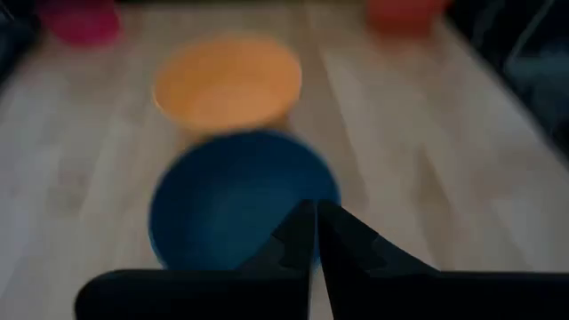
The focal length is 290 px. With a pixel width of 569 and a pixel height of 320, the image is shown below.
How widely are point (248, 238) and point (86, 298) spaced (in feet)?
0.768

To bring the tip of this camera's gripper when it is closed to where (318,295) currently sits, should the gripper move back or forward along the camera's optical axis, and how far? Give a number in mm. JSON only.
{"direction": "forward", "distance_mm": 129}

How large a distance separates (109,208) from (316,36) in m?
0.356

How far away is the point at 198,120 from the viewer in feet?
1.136

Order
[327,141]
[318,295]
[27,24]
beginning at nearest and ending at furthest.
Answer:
[318,295] → [327,141] → [27,24]

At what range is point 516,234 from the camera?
0.269 metres

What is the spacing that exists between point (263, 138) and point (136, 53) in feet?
0.881

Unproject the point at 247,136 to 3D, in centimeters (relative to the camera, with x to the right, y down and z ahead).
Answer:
(-3.8, -2.5, 27.8)

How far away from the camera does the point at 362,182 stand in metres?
0.298

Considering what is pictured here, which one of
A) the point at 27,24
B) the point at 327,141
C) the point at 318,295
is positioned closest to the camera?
the point at 318,295

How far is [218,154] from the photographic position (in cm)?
27.5

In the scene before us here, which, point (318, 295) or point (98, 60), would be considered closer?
point (318, 295)

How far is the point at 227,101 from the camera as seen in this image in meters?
0.364

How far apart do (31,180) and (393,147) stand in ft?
1.280

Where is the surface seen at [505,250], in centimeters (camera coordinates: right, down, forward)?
(20.1, 8.0, 26.1)

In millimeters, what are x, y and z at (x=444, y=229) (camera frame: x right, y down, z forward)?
(150, 64, 271)

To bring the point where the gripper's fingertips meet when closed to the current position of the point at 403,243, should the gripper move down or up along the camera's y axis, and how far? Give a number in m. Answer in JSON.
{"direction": "down", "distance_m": 0.055}

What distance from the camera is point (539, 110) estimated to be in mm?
355

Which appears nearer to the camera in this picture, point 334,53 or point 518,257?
point 518,257

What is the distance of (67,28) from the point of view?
439 mm

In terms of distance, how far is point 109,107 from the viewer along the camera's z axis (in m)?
0.354

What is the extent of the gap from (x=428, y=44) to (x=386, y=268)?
0.460 m

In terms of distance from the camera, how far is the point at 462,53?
41.4 cm

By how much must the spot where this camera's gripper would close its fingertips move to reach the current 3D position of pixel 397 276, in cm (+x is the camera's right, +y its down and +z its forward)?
(0.8, -0.1, -6.3)

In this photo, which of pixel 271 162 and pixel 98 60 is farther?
pixel 98 60

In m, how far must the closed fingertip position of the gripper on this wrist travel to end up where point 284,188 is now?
0.180

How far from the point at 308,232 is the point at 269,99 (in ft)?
0.980
